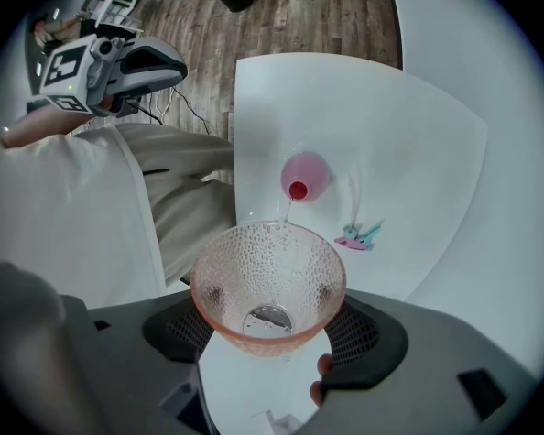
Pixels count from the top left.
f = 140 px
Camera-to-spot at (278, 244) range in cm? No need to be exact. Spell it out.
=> ten centimetres
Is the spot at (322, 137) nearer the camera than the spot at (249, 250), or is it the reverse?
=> the spot at (249, 250)
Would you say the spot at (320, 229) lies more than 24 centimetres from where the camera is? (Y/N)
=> Y
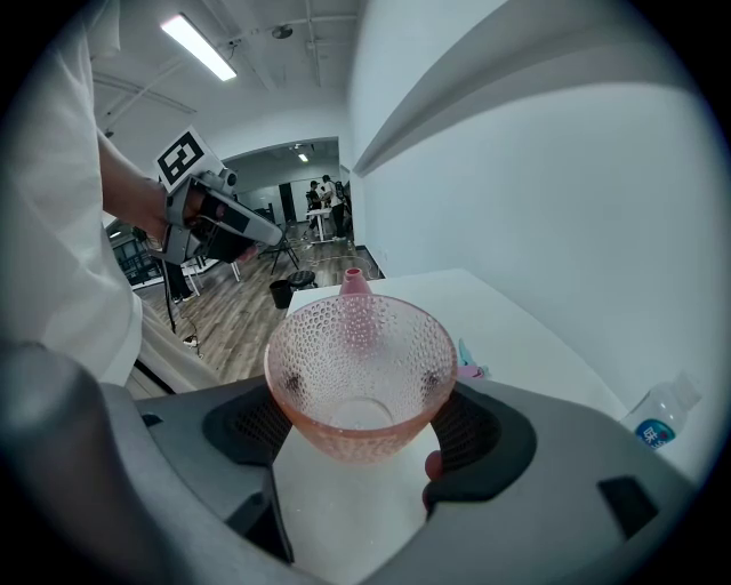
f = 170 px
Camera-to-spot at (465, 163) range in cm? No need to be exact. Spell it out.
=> fifty-two centimetres
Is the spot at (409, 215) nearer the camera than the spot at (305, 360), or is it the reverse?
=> the spot at (305, 360)
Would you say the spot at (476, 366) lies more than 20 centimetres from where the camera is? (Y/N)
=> Y
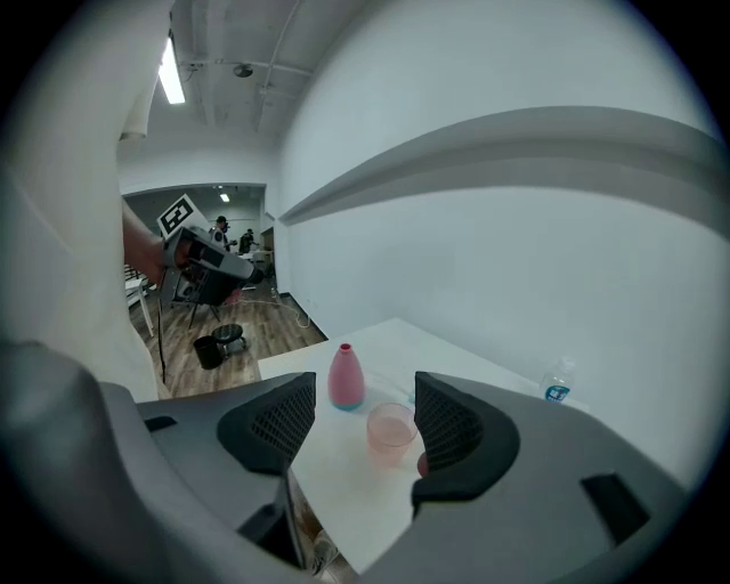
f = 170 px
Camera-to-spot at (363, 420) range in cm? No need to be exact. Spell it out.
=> thirty-two centimetres
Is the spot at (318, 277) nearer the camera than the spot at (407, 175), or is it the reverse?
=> the spot at (407, 175)
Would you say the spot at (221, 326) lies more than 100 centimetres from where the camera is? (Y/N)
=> Y
